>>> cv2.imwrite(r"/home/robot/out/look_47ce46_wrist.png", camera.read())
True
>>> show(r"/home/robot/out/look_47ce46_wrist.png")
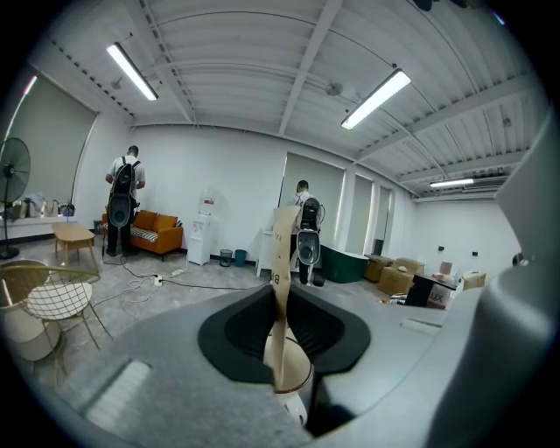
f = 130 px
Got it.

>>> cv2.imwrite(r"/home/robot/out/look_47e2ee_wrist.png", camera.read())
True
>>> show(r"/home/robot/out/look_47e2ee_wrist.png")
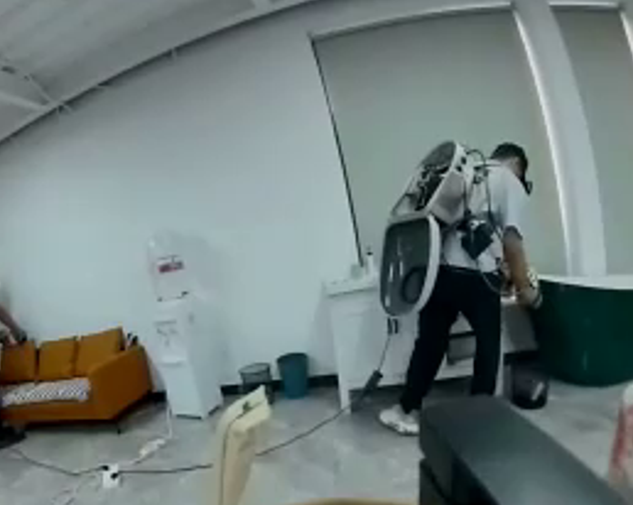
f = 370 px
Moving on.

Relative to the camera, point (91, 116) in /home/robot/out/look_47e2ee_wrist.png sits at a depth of 2.74 meters.
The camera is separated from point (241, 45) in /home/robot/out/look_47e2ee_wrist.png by 2.67 meters.
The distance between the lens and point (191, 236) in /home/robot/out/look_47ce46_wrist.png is 2.02 meters.
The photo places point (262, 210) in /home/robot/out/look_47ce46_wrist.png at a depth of 2.60 meters.
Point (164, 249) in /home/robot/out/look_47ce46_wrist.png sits 1.73 meters from the camera.
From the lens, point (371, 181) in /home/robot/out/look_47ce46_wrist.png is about 3.19 meters away.
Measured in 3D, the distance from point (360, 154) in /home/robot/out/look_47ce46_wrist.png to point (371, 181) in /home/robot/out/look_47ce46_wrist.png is 0.99 meters.
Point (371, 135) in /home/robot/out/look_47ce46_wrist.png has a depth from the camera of 1.98 meters.
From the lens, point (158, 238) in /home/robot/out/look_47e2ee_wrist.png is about 2.43 meters away.
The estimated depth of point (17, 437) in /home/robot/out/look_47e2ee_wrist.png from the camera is 2.06 meters.
